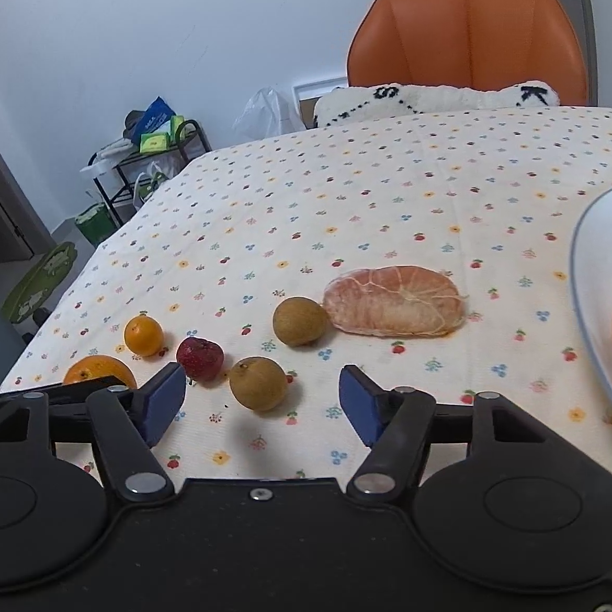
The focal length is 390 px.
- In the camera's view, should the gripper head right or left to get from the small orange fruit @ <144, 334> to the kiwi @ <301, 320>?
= right
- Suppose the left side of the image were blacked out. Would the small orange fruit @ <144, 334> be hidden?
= yes
